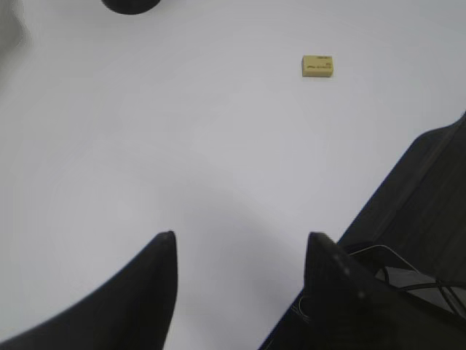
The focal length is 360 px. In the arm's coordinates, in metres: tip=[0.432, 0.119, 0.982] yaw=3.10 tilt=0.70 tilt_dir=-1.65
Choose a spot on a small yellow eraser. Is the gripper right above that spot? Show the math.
Small yellow eraser: pixel (317, 65)
Going straight down, the gripper lands at: (228, 279)
Gap right in the picture ≈ 0.093 m
Gap up in the picture ≈ 0.218 m
Picture right, in the arm's axes = (cos(yaw), sin(yaw)) = (cos(3.10), sin(3.10)) = (-0.999, 0.042)
Picture up, in the arm's axes = (-sin(yaw), cos(yaw)) = (-0.042, -0.999)
Move = gap right × picture right + gap up × picture up = 0.093 × (-0.999, 0.042) + 0.218 × (-0.042, -0.999) = (-0.102, -0.214) m
New position = tip + move = (0.432, 0.119) + (-0.102, -0.214) = (0.330, -0.095) m
Length of the move = √((-0.102)² + (-0.214)²) = 0.237 m
Lined up (within 0.02 m)? 0.237 ≥ 0.02, so no
